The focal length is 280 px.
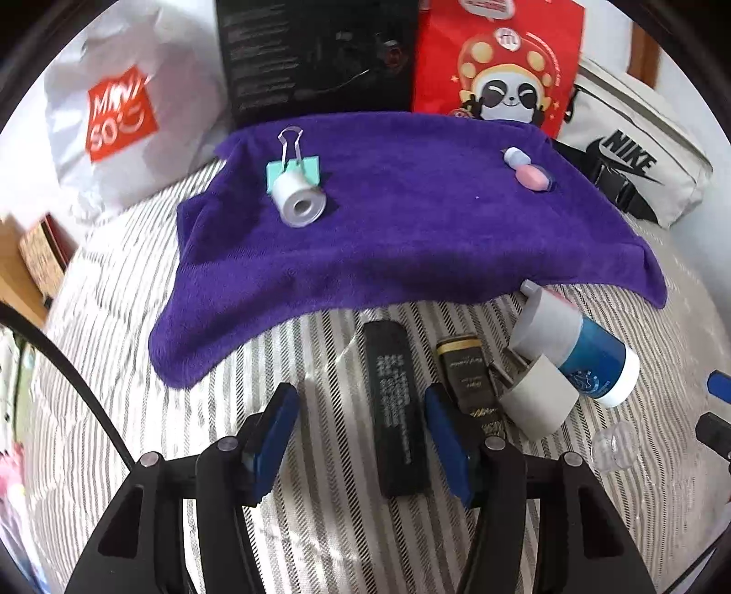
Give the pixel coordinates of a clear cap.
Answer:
(614, 450)

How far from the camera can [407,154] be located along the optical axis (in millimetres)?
235

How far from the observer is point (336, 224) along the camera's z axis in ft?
0.584

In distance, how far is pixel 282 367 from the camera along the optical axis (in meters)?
0.132

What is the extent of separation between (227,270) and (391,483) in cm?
11.6

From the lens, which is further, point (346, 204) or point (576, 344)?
point (346, 204)

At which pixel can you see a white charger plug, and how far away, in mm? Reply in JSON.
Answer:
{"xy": [537, 402], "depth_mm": 97}

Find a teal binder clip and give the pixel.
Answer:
(292, 167)

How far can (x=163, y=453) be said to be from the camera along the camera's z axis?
0.343 ft

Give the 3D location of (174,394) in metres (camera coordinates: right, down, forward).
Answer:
(-0.100, 0.041, 0.123)

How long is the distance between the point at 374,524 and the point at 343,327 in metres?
0.096

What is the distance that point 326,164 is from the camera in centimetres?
22.4

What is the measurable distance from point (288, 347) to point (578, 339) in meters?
0.142

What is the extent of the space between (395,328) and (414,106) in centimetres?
28.7

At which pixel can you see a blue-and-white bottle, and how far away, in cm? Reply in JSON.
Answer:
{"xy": [580, 352], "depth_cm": 10.1}

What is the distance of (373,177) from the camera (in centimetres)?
21.1

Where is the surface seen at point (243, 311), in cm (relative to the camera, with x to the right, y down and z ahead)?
(-5.6, -0.3, 12.5)

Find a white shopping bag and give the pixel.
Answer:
[123, 119]

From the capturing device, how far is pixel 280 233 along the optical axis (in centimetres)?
17.2

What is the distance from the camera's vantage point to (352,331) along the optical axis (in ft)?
0.469

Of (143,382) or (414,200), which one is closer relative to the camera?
(143,382)

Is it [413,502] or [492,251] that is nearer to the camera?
[413,502]

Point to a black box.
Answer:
(319, 55)
